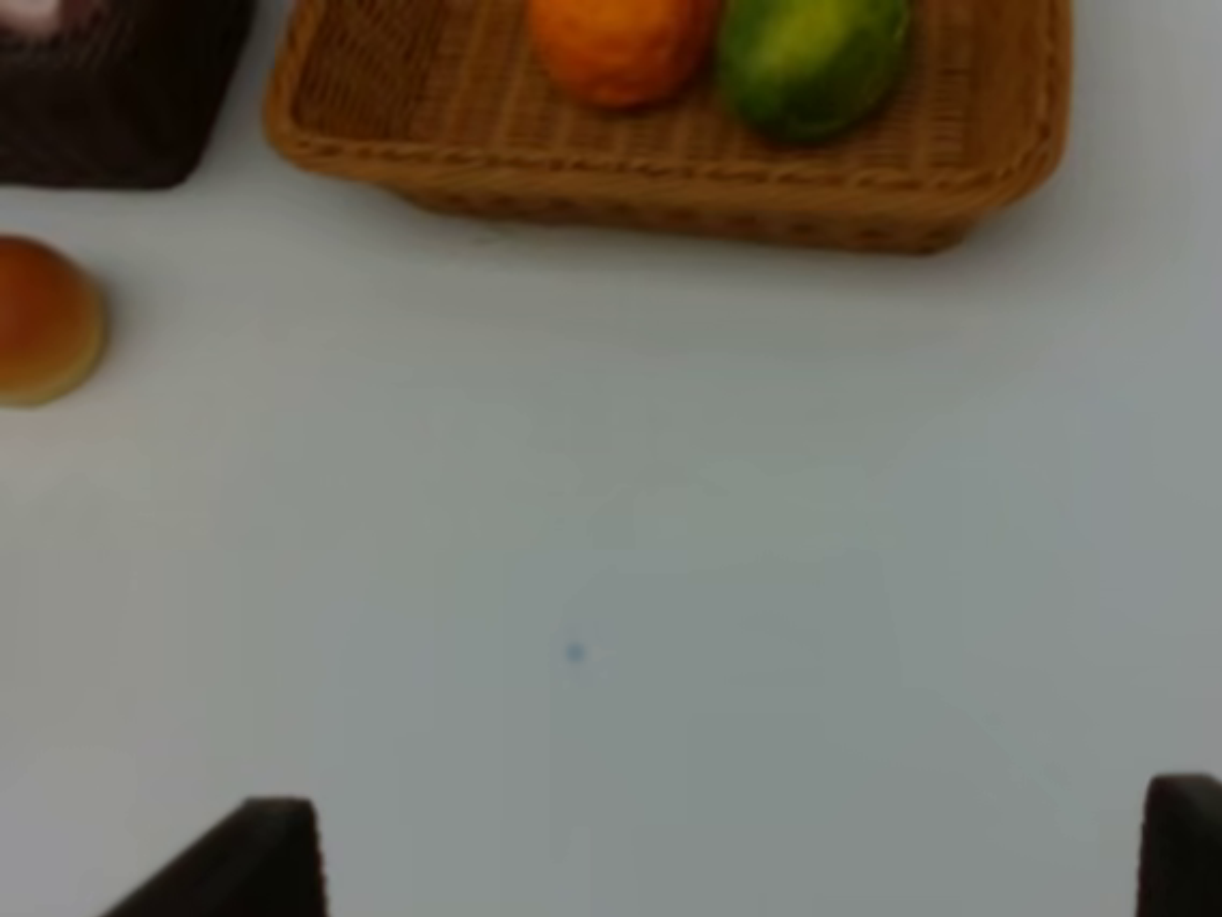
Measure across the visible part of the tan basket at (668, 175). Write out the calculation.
Real span ≈ 28.3 cm
Edges: (265, 126), (1066, 126)
Span in the image = 1066 − 265 = 801 px
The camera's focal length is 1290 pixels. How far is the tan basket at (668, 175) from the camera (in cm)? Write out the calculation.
Distance = focal length × real span / span in the image = 1290 × 28.3 / 801 = 45.6 cm
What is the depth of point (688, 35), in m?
0.497
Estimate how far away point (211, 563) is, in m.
0.473
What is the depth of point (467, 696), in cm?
43.9
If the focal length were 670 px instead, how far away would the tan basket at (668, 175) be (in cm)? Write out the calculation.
Distance = focal length × real span / span in the image = 670 × 28.3 / 801 = 23.7 cm
